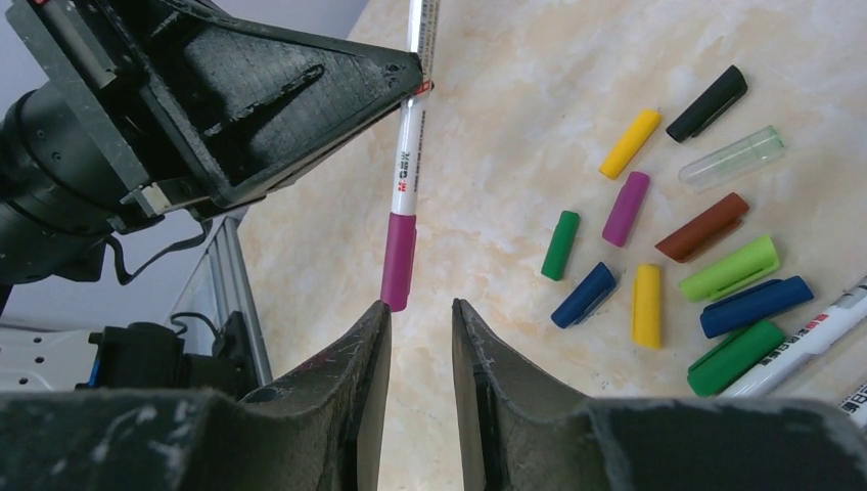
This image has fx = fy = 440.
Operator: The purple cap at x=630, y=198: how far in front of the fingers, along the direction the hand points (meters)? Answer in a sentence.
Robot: In the pointing direction, the distance still to close between the jaws and the purple cap at x=630, y=198 is 0.092 meters.
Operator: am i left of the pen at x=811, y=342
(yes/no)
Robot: Yes.
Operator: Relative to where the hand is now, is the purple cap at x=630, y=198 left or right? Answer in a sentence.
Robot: Relative to the gripper, the purple cap at x=630, y=198 is on the right.
